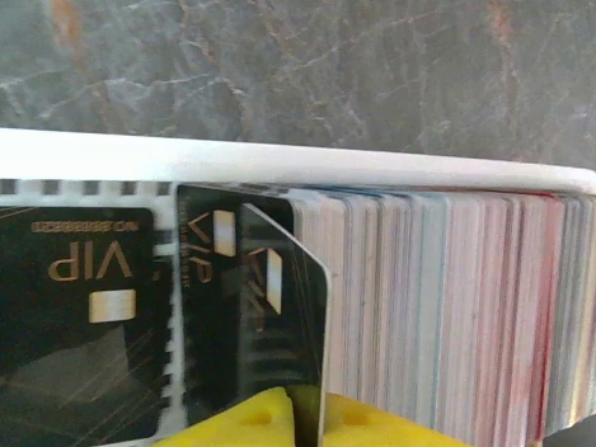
<question>Camera distance of the tray @ [282, 159]? In mm, please. Just the number.</question>
<answer>116</answer>
<question>Looking at this photo, is the dark card @ [275, 325] or the spot at pixel [386, 120] farther from where the picture was taken?</question>
<answer>spot at pixel [386, 120]</answer>
<question>In three-dimensional space, how far apart are the tray @ [282, 159] and the dark card @ [275, 325]? In mm, please. Just the number.</question>
<answer>41</answer>
<question>Give an estimate of the distance between the spot at pixel [386, 120] and the spot at pixel [149, 291]. In mm, please. Just the number.</question>
<answer>103</answer>
<question>Looking at this photo, what's the depth of the spot at pixel [553, 53]? In mm, please. Just the number.</question>
<answer>230</answer>
